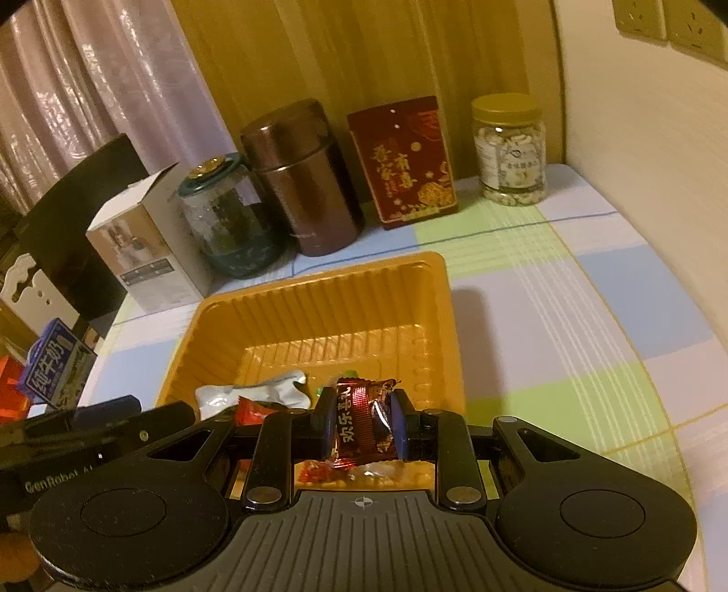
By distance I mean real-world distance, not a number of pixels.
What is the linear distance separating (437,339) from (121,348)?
500mm

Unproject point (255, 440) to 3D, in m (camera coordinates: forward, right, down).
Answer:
(0.086, -0.031, 0.034)

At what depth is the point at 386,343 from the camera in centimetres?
32.8

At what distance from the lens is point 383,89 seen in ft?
1.270

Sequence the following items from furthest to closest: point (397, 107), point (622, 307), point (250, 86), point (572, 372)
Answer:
point (250, 86), point (397, 107), point (622, 307), point (572, 372)

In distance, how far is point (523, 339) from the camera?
0.287 metres

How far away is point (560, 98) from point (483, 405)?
0.474 meters

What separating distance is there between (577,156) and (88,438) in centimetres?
63.4

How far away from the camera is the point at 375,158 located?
0.374 meters

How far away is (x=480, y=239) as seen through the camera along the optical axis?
39.0 cm

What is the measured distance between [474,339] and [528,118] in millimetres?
282

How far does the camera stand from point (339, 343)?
0.345m

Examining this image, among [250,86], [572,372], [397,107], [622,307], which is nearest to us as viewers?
[572,372]

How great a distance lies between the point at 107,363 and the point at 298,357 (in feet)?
1.224

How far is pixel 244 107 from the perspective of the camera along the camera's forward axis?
38.9 centimetres

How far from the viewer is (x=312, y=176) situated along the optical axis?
1.259 ft

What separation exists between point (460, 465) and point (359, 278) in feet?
0.833

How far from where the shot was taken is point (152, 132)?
3.541ft

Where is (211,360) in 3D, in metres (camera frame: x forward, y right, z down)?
(0.341, -0.167, 0.050)

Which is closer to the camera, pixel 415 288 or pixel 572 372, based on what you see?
pixel 572 372

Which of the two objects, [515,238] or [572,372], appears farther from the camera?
[515,238]

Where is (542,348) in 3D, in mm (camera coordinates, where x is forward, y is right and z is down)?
(274, 157, 30)

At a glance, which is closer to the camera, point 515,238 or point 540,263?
point 540,263
